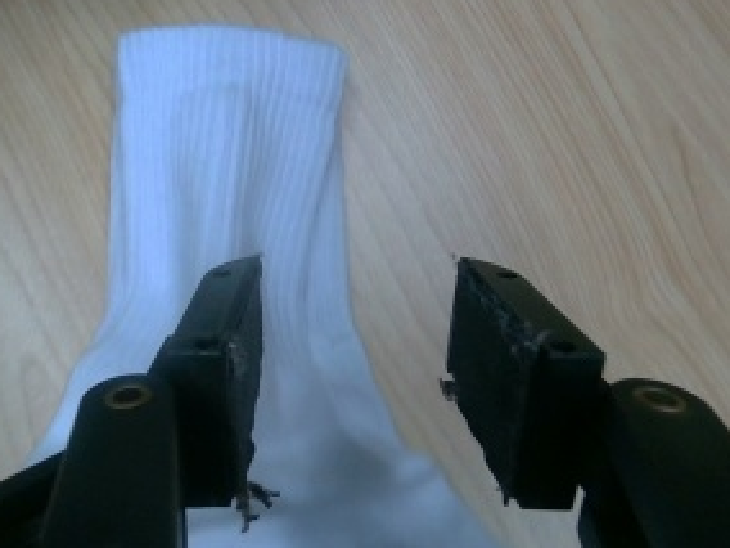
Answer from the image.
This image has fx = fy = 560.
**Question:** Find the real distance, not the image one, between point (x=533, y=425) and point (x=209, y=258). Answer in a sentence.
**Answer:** My estimate is 11.4 centimeters.

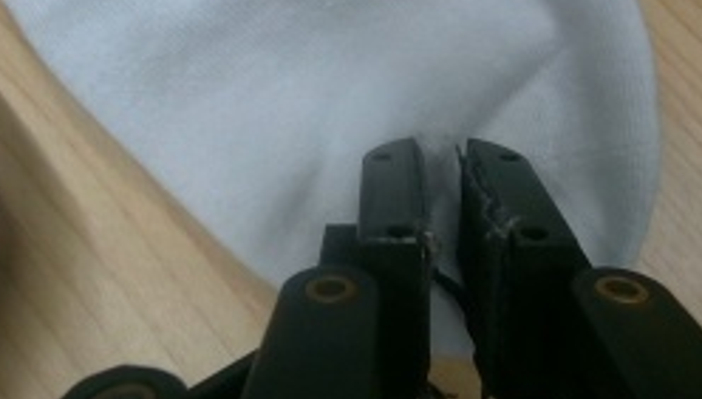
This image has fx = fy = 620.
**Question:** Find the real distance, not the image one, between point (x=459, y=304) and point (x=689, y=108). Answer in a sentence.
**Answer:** My estimate is 6.3 centimeters.

